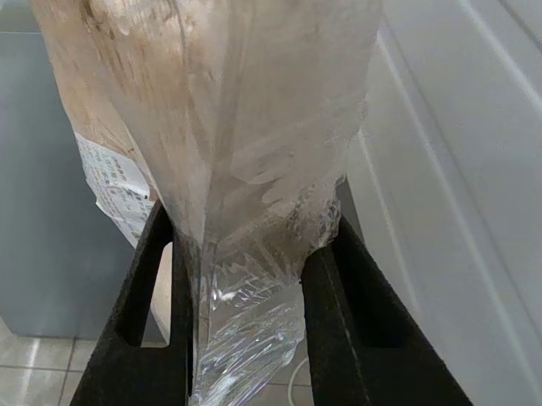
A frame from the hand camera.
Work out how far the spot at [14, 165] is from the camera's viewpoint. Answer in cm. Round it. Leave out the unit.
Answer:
63
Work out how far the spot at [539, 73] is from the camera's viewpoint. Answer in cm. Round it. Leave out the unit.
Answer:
17
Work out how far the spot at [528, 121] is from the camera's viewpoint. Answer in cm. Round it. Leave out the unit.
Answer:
17
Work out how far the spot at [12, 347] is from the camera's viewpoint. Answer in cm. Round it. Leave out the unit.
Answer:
100
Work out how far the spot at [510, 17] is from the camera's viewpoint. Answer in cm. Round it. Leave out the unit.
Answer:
18
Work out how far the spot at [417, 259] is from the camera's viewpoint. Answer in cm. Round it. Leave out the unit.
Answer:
24
